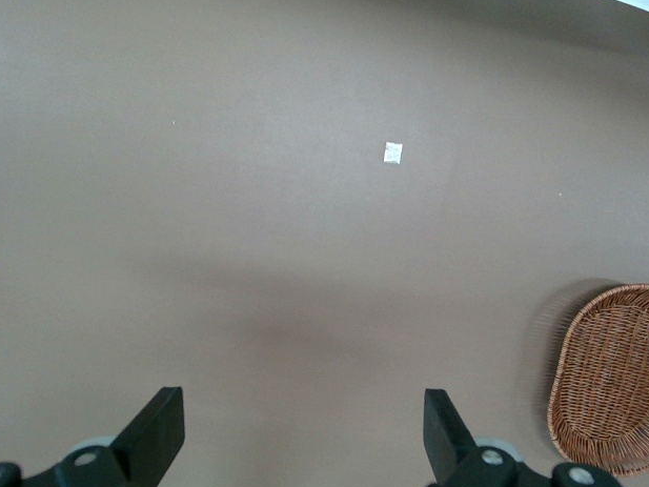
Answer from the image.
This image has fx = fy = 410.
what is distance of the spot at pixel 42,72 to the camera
Its depth is about 56.1cm.
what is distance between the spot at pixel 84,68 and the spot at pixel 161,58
About 10.6cm apart.
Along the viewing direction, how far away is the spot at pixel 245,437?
That's 63.5cm.
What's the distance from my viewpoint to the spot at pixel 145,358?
Close to 61.7cm.
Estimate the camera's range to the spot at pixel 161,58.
Somewhere near 56.1cm.
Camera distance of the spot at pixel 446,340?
62.5cm, roughly.
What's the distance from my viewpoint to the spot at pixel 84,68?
56.2cm.
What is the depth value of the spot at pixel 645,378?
It's 63.2cm away.
